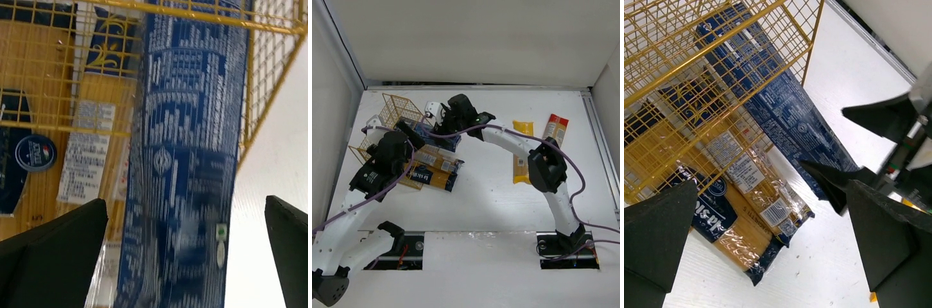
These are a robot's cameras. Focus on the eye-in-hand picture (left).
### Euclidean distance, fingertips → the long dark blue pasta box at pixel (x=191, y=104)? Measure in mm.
55

